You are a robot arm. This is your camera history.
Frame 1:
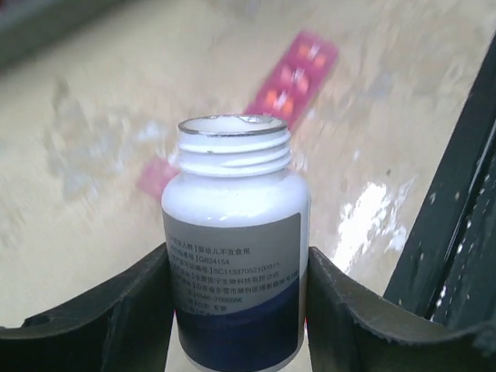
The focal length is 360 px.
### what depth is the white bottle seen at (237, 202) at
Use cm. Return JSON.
{"result_cm": 10.0}

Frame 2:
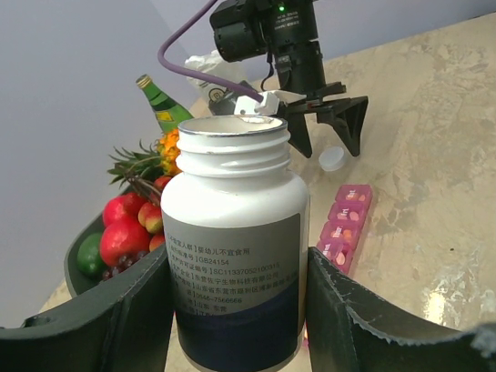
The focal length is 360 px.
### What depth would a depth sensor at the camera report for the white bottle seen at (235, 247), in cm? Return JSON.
{"result_cm": 10.2}

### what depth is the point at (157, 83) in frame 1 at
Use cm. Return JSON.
{"result_cm": 32.5}

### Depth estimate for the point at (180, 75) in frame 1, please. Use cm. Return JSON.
{"result_cm": 32.8}

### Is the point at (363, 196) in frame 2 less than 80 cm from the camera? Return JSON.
{"result": true}

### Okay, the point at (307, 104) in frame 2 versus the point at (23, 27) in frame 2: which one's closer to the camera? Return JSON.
{"result": "point at (307, 104) in frame 2"}

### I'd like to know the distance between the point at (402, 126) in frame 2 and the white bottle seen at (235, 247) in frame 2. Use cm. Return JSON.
{"result_cm": 45.8}

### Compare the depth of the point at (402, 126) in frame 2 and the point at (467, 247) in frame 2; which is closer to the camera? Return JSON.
{"result": "point at (467, 247) in frame 2"}

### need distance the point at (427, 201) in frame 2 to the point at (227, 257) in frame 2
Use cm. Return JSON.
{"result_cm": 35.0}

